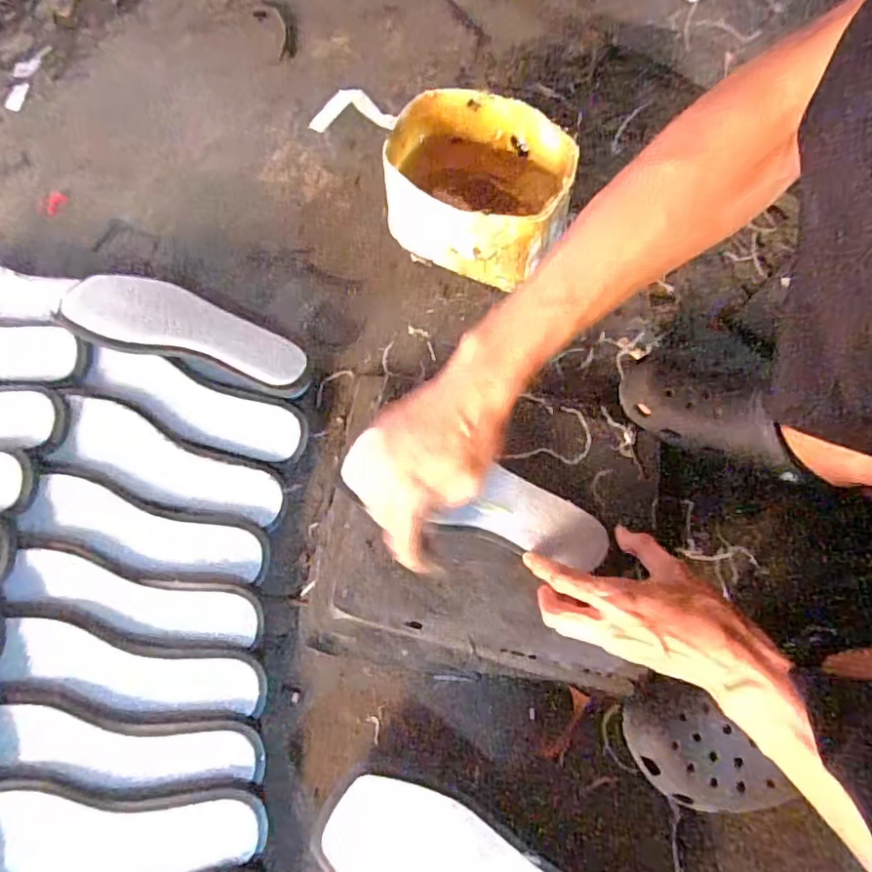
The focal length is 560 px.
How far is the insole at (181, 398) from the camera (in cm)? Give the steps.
Edge pixels: (90, 365), (303, 450)
True size ≈ 23.1 cm
Size in pixels = √((303 - 90)² + (450 - 365)²) = 229 px
Depth = focal length × true size / size in pixels = 560 × 23.1 / 229 = 56.5 cm
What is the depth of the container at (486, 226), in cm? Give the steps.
Edge pixels: (482, 91), (484, 284)
True size ≈ 20.6 cm
Size in pixels = √((484 - 482)² + (284 - 91)²) = 193 px
Depth = focal length × true size / size in pixels = 560 × 20.6 / 193 = 59.8 cm
